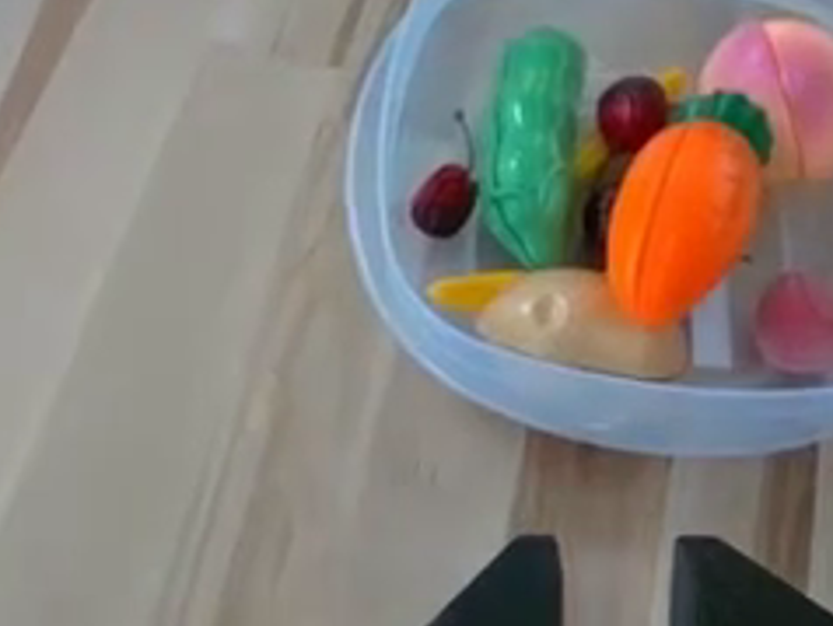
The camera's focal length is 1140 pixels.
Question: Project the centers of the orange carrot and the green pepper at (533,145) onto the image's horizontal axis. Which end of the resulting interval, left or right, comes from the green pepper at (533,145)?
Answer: left

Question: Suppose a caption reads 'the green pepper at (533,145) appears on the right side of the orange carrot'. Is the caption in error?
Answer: yes

